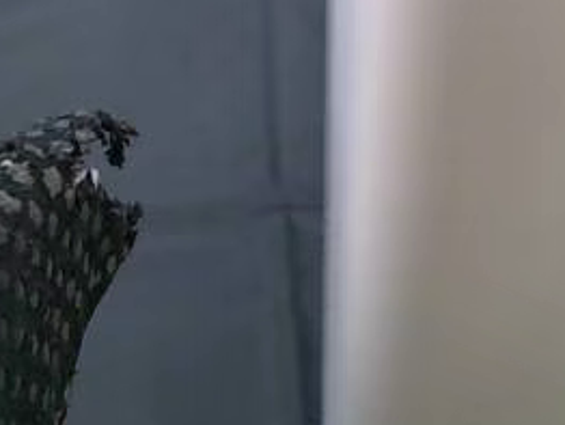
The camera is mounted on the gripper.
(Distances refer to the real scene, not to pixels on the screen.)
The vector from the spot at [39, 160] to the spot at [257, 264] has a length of 15 cm.
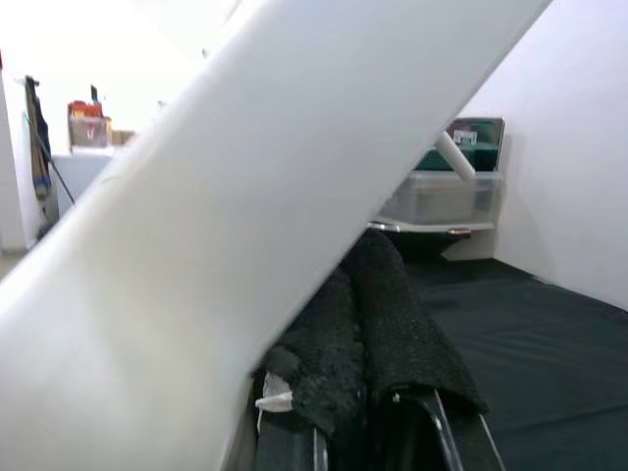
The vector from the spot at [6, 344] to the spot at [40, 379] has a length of 1 cm.
